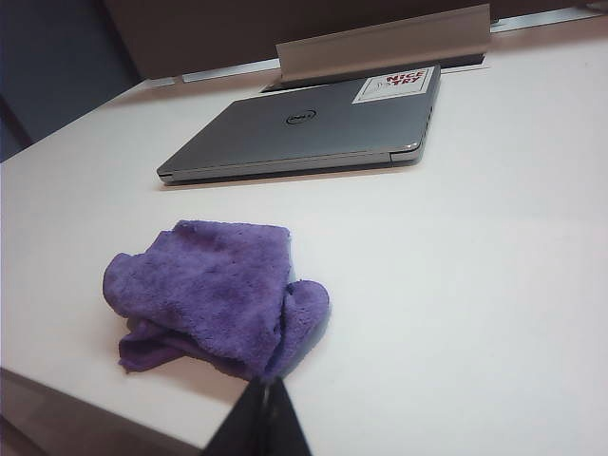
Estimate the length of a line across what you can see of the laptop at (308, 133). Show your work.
Real size ~ 32.3 cm
Opposite edges: (172, 156), (431, 113)
Apparent size = sqrt((431 - 172)**2 + (156 - 113)**2) = 263 px
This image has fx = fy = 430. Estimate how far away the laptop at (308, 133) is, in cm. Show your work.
Depth = focal length * real size / apparent size = 430 * 32.3 / 263 = 52.8 cm
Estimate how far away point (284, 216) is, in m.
0.407
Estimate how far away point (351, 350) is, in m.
0.262
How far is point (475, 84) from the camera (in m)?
0.543
